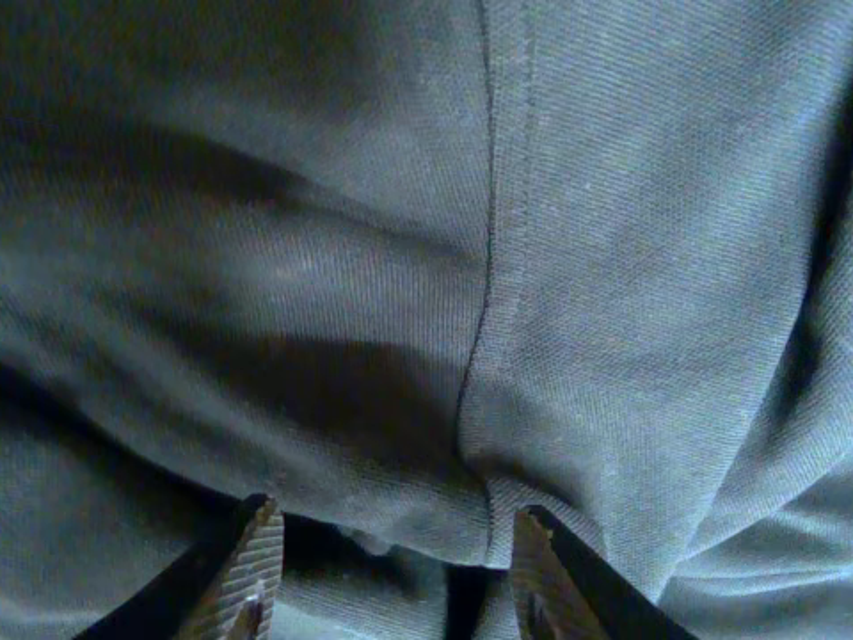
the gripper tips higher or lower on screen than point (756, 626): higher
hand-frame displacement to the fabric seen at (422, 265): 0.4 centimetres right, 3.5 centimetres up and 2.8 centimetres forward
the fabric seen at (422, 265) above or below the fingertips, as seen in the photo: above
